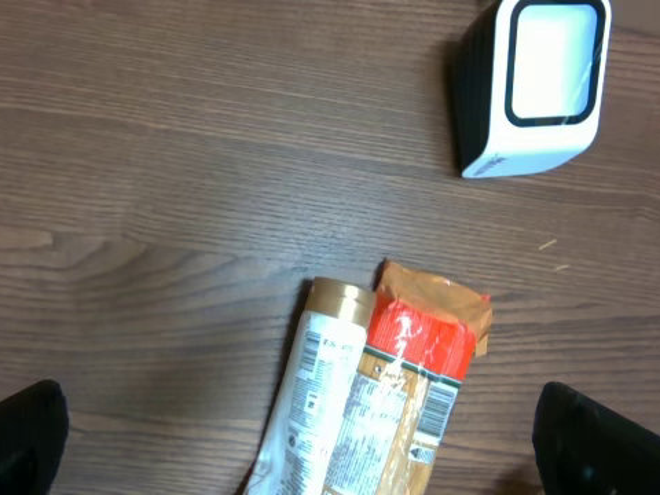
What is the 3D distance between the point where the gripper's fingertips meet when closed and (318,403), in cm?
21.7

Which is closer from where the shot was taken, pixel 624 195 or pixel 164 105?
pixel 164 105

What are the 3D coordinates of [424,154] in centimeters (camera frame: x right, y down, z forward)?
(7.7, -7.7, 37.9)

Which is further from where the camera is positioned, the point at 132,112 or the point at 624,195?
the point at 624,195

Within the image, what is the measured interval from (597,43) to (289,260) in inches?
10.49

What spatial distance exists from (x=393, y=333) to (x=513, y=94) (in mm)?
186

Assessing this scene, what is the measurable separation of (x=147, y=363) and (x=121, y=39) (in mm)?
247

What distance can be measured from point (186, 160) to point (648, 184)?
0.410 meters

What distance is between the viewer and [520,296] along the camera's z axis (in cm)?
38.8

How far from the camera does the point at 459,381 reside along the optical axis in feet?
1.122

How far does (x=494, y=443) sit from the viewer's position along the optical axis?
14.58 inches

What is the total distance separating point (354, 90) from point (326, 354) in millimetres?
214

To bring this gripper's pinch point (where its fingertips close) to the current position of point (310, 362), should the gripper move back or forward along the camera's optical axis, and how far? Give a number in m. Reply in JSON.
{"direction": "forward", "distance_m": 0.210}

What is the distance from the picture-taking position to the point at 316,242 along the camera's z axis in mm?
351

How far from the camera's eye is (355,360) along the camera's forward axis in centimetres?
30.8

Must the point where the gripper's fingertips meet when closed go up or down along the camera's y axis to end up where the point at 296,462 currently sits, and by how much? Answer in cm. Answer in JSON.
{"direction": "down", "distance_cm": 11.1}

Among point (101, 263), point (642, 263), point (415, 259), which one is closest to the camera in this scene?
point (101, 263)

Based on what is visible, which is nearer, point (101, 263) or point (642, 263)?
point (101, 263)

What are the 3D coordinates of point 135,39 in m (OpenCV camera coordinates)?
(-0.150, -0.161, 0.332)

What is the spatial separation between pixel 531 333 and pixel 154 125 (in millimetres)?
348

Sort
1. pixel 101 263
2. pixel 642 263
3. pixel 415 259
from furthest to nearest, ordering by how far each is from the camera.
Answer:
pixel 642 263 > pixel 415 259 > pixel 101 263

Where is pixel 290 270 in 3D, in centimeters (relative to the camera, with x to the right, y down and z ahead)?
(-3.1, 1.8, 34.4)

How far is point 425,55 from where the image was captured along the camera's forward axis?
38.8 cm

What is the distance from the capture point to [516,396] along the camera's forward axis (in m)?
0.379

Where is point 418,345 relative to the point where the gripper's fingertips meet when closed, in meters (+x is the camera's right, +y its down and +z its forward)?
(0.072, 0.037, 0.234)

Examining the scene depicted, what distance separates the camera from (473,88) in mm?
345

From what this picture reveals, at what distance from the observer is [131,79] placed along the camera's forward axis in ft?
1.080
